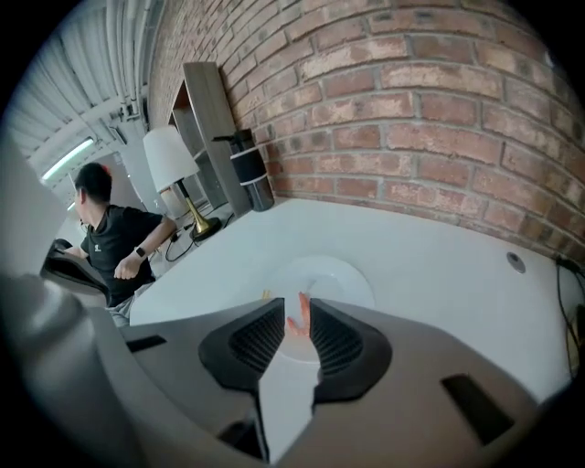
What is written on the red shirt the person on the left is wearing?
The shirt is black, not red.

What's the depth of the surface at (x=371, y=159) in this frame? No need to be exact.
256 millimetres.

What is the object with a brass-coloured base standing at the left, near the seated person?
It is a table lamp with a white shade.

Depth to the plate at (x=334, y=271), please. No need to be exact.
195 millimetres.

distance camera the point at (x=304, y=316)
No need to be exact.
153 millimetres.

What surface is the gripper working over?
It is working over a white tabletop set against a wall.

